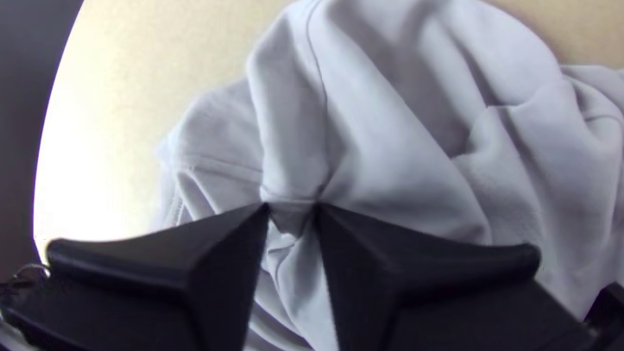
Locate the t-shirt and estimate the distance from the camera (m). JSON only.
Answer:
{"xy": [390, 134], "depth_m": 0.092}

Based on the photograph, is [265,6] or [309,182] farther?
[265,6]

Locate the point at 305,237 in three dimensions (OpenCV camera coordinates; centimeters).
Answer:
(-0.2, 2.4, 11.1)

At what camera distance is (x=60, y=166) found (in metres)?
0.269

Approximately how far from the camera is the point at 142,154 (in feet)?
0.590

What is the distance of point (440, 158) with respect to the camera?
86 mm

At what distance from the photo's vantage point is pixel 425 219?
9.2 centimetres

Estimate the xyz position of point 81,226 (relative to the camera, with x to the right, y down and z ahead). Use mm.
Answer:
(-236, 63, 237)

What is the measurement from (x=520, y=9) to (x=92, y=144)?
32.4 centimetres

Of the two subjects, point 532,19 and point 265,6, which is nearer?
point 532,19

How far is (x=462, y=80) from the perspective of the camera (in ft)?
0.285

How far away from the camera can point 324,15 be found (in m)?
0.093

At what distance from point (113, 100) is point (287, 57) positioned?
186mm

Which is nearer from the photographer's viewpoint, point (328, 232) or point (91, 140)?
point (328, 232)

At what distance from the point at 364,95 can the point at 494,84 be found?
0.152 ft

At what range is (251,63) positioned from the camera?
0.352 feet

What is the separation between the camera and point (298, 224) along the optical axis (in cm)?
10.9

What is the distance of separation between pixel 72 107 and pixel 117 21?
12.2 centimetres
